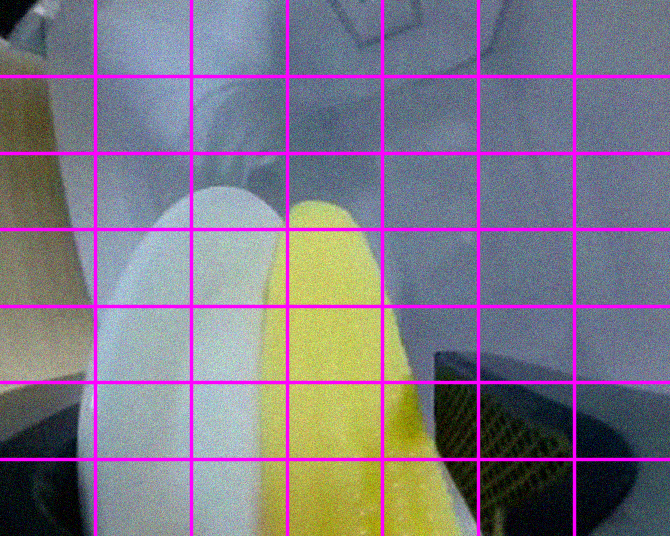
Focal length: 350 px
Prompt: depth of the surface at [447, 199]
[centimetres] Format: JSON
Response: {"result_cm": 30.2}

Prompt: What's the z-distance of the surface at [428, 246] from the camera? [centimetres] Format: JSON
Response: {"result_cm": 31.7}

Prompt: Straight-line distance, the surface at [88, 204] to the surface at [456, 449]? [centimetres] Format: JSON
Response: {"result_cm": 12.9}

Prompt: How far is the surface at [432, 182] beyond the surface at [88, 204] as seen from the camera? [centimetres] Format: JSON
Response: {"result_cm": 20.1}

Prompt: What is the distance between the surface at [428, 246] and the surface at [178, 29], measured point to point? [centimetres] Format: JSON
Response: {"result_cm": 26.5}

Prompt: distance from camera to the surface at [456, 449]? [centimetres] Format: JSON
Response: {"result_cm": 8.7}

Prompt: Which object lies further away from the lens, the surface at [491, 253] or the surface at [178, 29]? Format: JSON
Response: {"result": "surface at [491, 253]"}

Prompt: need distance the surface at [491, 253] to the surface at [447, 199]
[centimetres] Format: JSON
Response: {"result_cm": 6.2}

